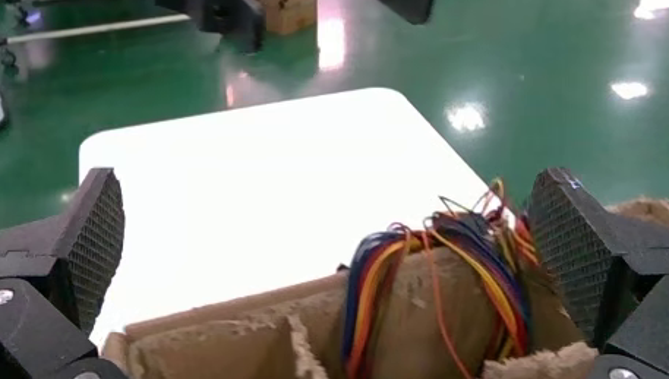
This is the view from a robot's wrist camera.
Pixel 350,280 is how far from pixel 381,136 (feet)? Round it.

2

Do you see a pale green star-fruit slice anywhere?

No

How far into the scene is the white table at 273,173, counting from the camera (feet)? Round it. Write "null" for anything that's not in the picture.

3

